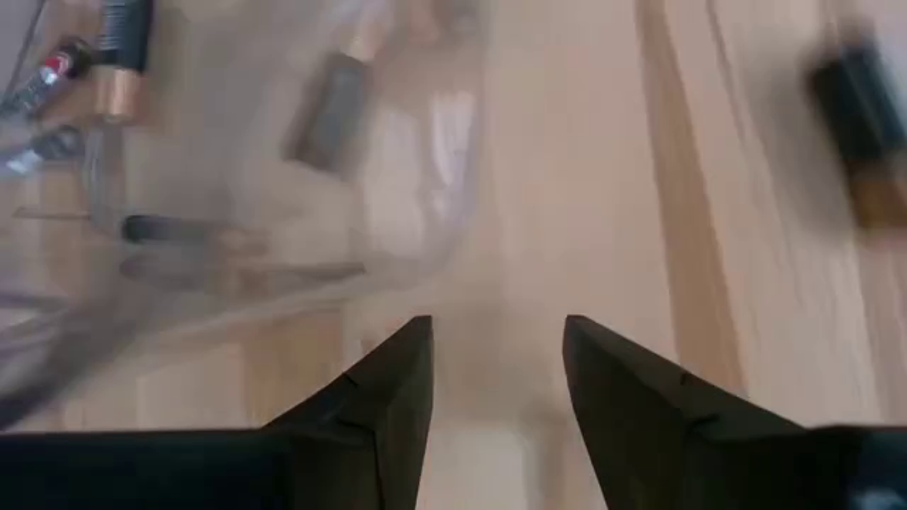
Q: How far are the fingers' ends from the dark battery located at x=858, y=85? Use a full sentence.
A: Measured at the fingertips, my distance to the dark battery located at x=858, y=85 is 10.5 cm.
